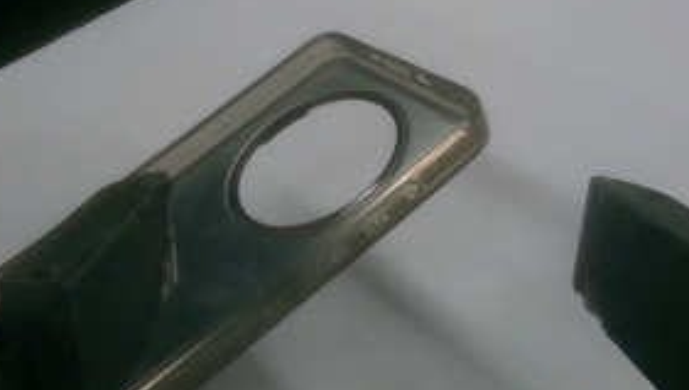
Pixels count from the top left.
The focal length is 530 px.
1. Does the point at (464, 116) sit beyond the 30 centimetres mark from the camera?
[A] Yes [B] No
B
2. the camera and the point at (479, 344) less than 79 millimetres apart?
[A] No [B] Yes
A
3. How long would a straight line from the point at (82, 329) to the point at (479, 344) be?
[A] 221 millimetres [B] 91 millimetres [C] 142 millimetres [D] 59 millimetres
C
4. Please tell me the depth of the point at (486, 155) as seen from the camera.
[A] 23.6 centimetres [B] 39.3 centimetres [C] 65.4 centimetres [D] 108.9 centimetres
A
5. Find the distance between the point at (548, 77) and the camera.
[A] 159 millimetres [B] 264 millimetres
B
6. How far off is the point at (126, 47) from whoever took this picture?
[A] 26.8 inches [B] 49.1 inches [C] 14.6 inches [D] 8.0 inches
C
